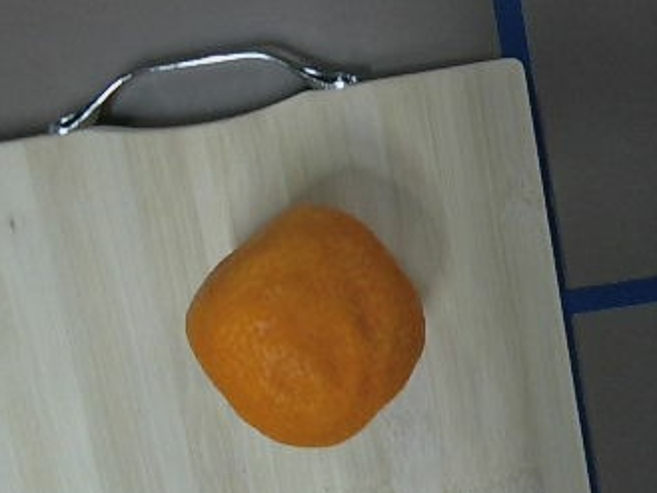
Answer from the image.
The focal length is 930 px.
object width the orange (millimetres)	66
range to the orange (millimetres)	274
